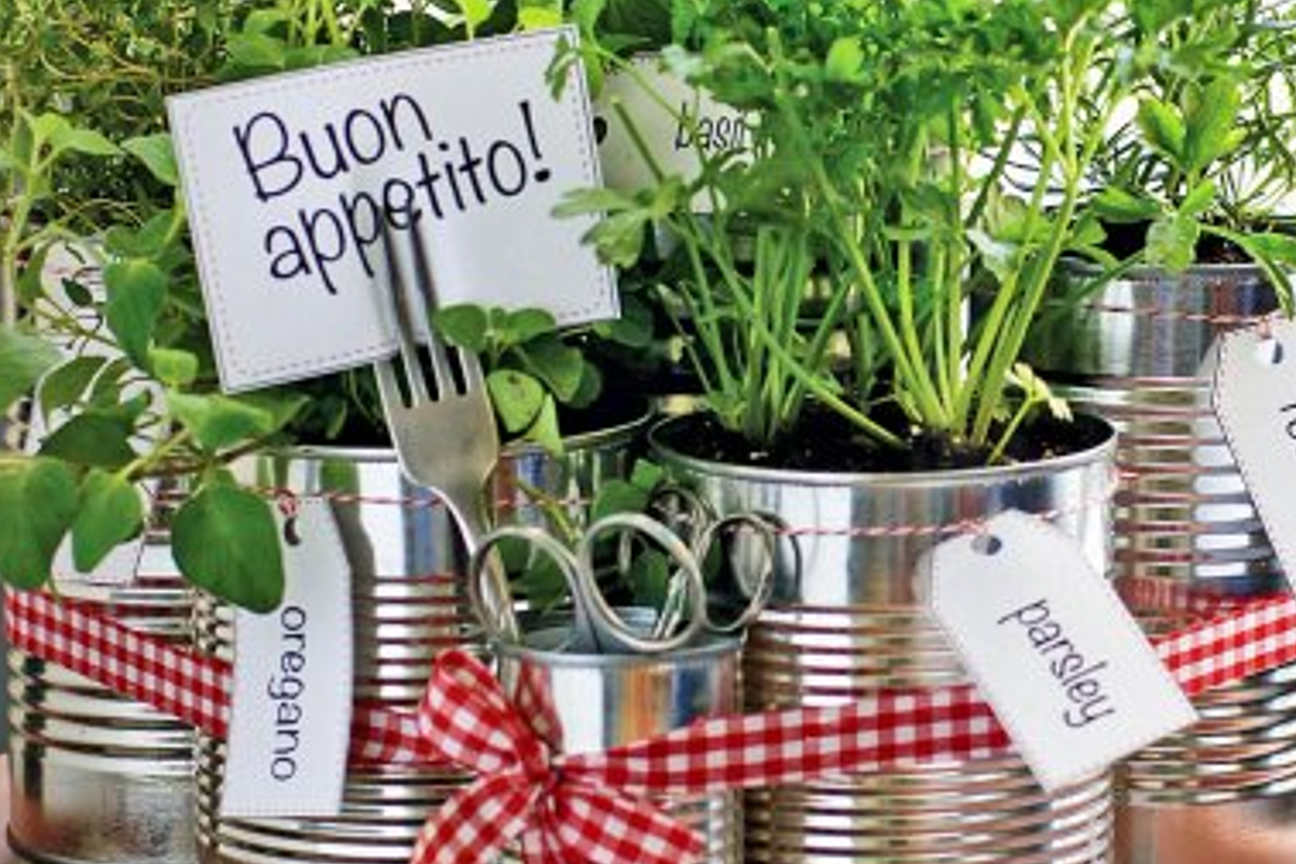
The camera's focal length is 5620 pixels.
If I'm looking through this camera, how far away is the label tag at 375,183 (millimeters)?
1186
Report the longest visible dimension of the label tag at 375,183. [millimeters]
87
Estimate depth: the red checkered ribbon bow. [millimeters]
1133
